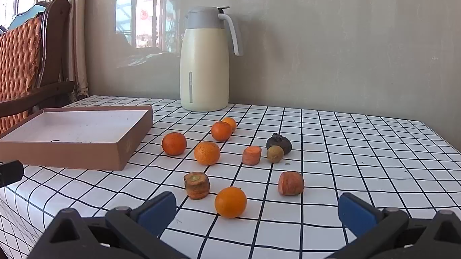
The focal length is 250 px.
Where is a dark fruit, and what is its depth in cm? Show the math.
Location: (276, 139)
Opposite edges: (268, 139), (292, 147)
Span in pixels = √((292 − 268)² + (147 − 139)²) = 25 px
Actual span ≈ 4.3 cm
Depth = focal length × actual span ÷ span in pixels = 250 × 4.3 ÷ 25 = 43.0 cm
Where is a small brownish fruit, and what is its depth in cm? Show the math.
Location: (291, 185)
Opposite edges: (278, 183), (304, 183)
Span in pixels = 304 − 278 = 26 px
Actual span ≈ 3.3 cm
Depth = focal length × actual span ÷ span in pixels = 250 × 3.3 ÷ 26 = 31.7 cm
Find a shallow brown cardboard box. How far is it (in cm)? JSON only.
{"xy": [104, 156], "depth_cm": 33.2}
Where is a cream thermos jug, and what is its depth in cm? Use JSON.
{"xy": [205, 47], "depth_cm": 58.9}
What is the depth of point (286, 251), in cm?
22.4
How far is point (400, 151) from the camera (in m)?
0.457
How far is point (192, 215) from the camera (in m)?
0.266
